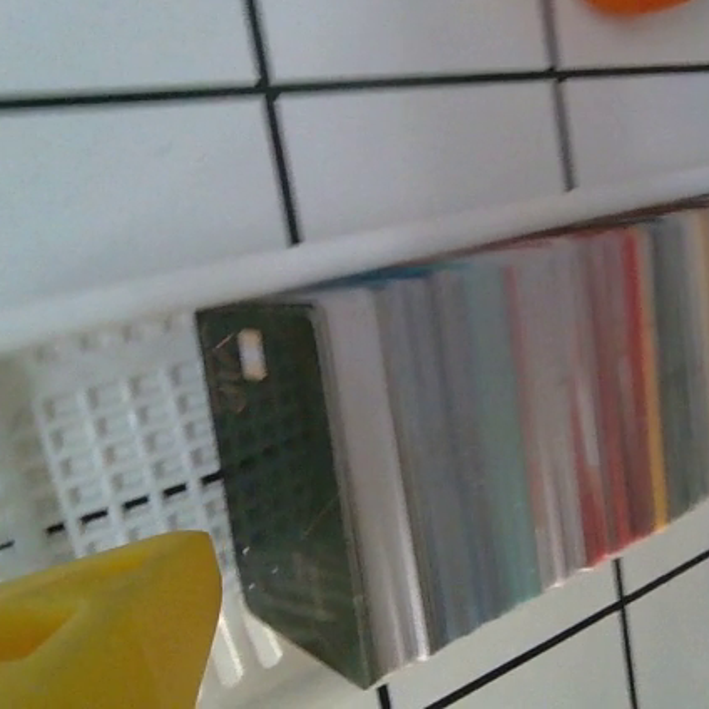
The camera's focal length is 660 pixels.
Input: If the image were rotated by four quarter turns, would the credit cards near (584, 408) sit on the right or left?
Output: right
Input: Turned upside down by a half turn, would the image show the credit cards near (584, 408) in its right half?
Output: no
